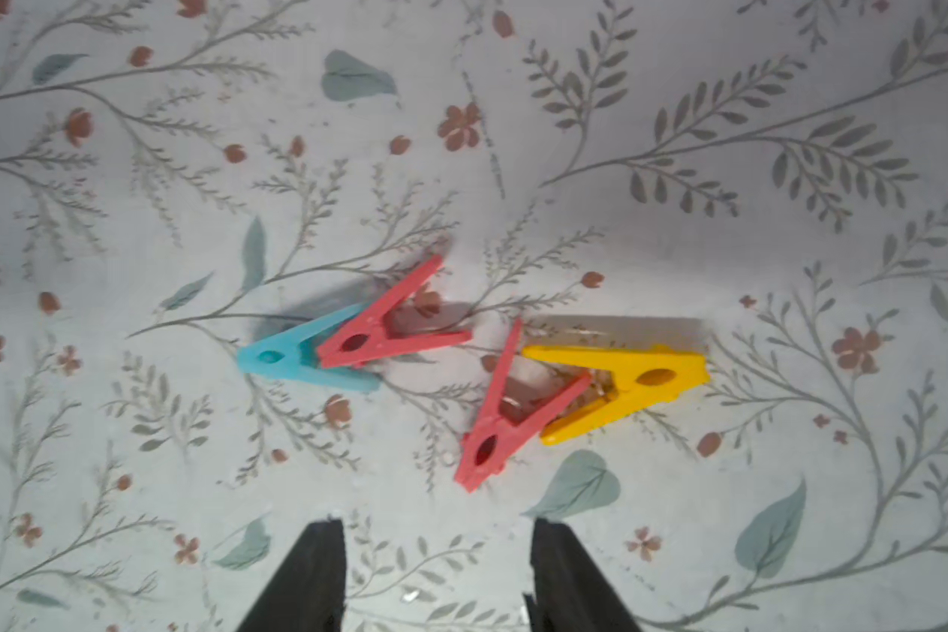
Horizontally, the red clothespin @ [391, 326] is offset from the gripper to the left.
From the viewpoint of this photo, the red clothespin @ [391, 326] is 0.185m away.
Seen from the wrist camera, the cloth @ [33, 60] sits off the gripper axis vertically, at 0.064m up.
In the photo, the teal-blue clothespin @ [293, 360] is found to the left of the gripper.
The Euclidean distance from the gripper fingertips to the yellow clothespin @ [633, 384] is 0.090m.
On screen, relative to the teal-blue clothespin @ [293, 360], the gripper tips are lower.
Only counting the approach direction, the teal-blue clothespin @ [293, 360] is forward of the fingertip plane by 0.089m.
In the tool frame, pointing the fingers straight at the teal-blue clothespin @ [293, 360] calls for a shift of 0.053m left and 0.023m down.
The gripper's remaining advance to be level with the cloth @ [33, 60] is 0.182m.
